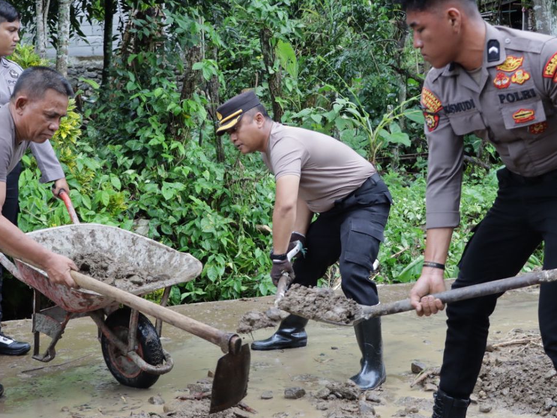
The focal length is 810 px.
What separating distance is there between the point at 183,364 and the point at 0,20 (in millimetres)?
2346

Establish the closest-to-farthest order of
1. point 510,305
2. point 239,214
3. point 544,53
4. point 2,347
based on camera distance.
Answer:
point 544,53
point 2,347
point 510,305
point 239,214

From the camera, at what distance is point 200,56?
827 centimetres

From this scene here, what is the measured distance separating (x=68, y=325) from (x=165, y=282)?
1.84 metres

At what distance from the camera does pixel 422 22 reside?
115 inches

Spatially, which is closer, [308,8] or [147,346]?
[147,346]

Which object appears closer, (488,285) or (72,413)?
(488,285)

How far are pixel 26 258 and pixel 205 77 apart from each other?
4.31 m

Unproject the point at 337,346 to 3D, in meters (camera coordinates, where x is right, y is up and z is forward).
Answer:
(0.39, -0.90, 5.37)

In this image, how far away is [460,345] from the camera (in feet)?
11.1

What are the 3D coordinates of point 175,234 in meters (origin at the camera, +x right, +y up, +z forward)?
(-0.93, -0.23, 7.30)

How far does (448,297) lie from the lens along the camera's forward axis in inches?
122

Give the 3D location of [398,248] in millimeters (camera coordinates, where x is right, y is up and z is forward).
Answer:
(1188, -396, 8104)

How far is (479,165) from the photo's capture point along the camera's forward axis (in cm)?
1076

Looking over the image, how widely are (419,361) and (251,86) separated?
17.2 feet

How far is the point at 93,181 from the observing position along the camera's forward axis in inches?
270

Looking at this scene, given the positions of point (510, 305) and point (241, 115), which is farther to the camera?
point (510, 305)

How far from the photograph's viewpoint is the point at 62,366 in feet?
16.0

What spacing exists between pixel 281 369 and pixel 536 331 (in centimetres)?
187

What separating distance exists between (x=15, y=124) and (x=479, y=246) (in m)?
2.16

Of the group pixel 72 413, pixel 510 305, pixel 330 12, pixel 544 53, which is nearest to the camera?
pixel 544 53

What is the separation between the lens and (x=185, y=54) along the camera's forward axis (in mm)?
8522

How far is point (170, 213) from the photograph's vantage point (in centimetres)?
734
